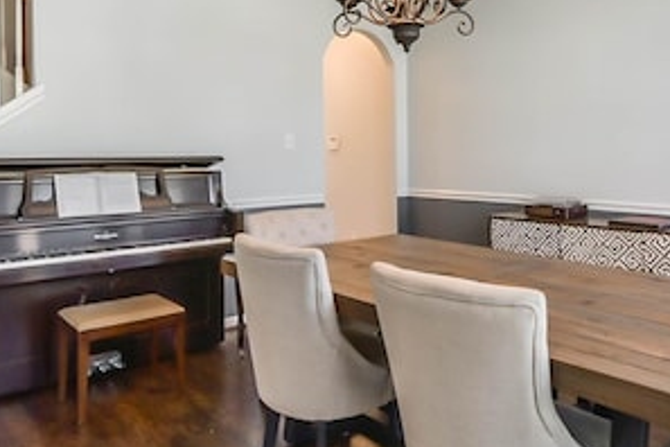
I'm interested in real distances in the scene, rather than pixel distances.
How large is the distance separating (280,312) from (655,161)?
8.59 ft

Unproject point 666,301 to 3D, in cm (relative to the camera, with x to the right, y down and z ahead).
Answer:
(103, 24, 179)

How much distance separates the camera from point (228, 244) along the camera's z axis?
142 inches

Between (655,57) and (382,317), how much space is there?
281cm

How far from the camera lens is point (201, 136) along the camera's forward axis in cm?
411

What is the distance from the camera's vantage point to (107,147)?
3761mm

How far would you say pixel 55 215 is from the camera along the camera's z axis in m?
3.16

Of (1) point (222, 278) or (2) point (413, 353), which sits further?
(1) point (222, 278)

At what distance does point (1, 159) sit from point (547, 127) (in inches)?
128

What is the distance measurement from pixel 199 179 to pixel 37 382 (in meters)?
1.29

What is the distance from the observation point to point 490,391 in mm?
1367

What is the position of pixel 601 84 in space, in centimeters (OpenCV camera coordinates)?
(174, -91, 365)

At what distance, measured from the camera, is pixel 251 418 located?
2.94m

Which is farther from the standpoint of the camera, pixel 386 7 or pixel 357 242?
pixel 357 242

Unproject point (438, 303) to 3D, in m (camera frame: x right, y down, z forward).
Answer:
(0.24, 0.17, 1.37)

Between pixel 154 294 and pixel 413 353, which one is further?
pixel 154 294

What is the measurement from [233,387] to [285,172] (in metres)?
1.71

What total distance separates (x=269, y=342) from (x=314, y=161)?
2.66 metres

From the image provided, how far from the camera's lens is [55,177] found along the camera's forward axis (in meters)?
3.23

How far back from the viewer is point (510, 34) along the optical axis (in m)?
4.18

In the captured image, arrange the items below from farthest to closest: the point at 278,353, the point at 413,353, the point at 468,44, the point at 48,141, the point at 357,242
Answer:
the point at 468,44, the point at 48,141, the point at 357,242, the point at 278,353, the point at 413,353

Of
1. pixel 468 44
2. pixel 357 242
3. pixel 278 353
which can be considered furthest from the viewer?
pixel 468 44

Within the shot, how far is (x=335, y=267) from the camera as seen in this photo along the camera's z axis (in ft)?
7.89
